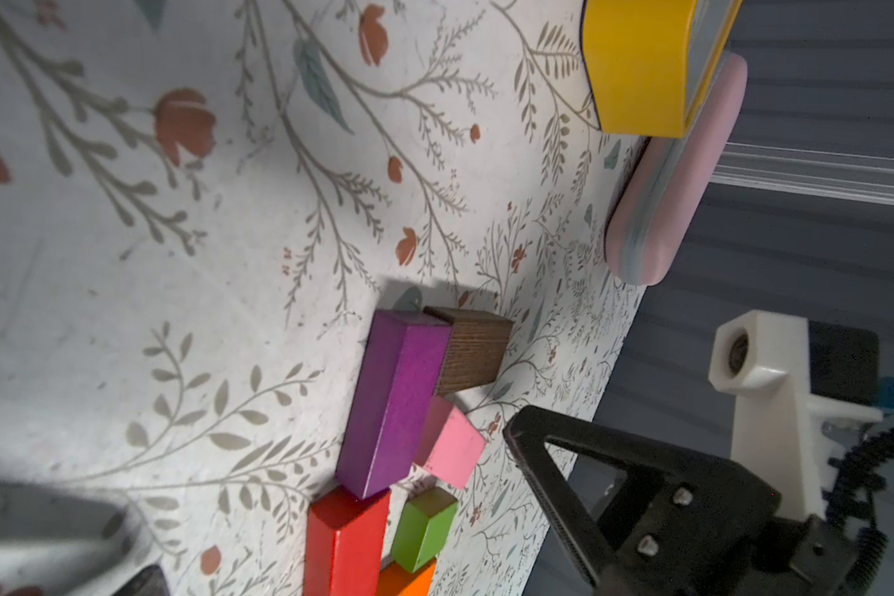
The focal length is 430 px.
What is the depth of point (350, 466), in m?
0.15
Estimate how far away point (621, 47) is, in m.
0.18
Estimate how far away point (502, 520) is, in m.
0.38
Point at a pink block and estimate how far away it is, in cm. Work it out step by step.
Position in the image: (452, 442)
Opposite edges: (433, 475), (463, 414)
Apparent span = √((463 - 433)² + (475 - 414)²) = 68 px
Physical span ≈ 2.7 cm
Depth = focal length · physical span / apparent span = 430 · 2.7 / 68 = 17.1 cm
